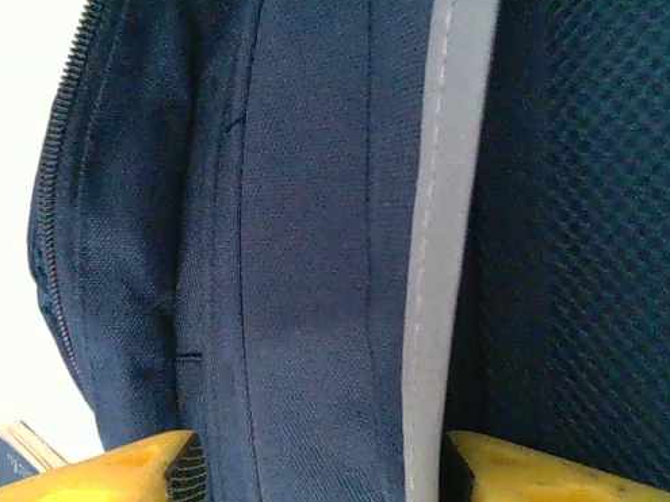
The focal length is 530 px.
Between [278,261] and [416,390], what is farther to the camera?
[278,261]

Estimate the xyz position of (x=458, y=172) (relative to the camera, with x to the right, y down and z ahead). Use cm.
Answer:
(1.5, -1.0, 6.6)

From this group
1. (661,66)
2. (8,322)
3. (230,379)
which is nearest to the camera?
(661,66)

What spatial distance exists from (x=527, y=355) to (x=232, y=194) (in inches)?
2.53

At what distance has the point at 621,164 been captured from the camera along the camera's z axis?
0.246 ft

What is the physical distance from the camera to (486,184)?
3.38 inches

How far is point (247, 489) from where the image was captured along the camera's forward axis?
121mm

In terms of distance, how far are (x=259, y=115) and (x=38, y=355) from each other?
0.258m

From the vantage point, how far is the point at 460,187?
0.066m

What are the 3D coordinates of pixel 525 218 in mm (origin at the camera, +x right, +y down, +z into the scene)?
(29, -5, 83)

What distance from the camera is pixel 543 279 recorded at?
8.2cm

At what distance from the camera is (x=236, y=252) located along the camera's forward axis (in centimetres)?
11.0

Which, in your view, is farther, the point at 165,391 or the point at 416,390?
the point at 165,391

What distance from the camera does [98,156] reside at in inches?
4.86

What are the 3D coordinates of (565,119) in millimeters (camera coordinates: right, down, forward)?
(33, -19, 78)

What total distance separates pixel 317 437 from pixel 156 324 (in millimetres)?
57

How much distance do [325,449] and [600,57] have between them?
8.1 cm

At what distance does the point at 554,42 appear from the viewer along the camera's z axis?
0.077 metres

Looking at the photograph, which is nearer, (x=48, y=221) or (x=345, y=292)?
(x=345, y=292)

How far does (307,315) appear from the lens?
102 mm

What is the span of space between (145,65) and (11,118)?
181 millimetres

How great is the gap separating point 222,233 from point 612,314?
0.076 meters

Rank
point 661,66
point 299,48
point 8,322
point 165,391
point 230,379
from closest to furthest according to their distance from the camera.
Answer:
point 661,66 < point 299,48 < point 230,379 < point 165,391 < point 8,322
